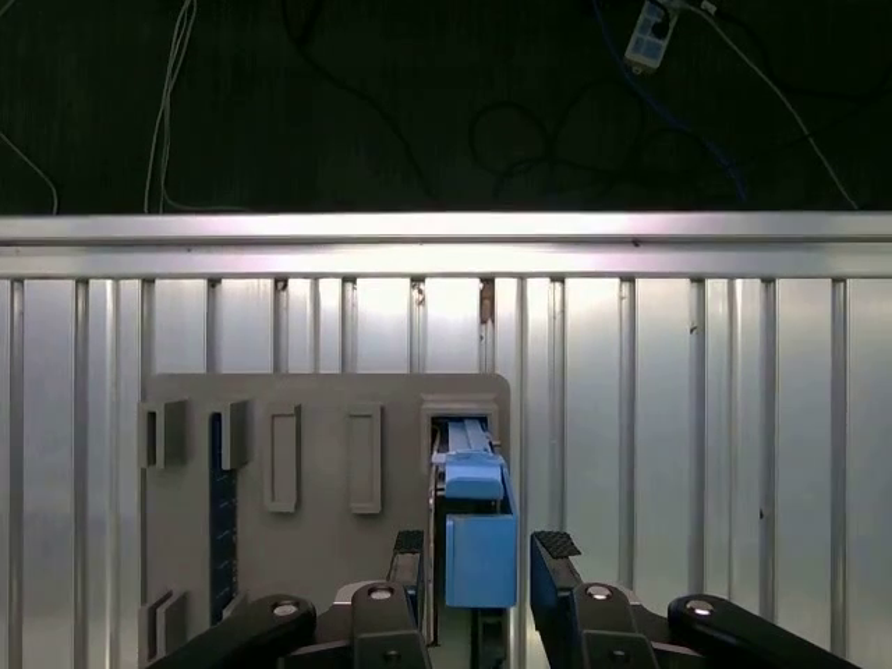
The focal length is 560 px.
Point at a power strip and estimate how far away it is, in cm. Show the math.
Position in the image: (646, 49)
Edges: (633, 34), (666, 46)
Span in pixels = sqrt((666 - 633)^2 + (46 - 34)^2) = 35 px
Actual span ≈ 7.1 cm
Distance = focal length * actual span / span in pixels = 560 * 7.1 / 35 = 113.6 cm
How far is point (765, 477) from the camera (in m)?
0.315
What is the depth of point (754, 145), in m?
1.126
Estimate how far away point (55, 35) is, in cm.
119.6
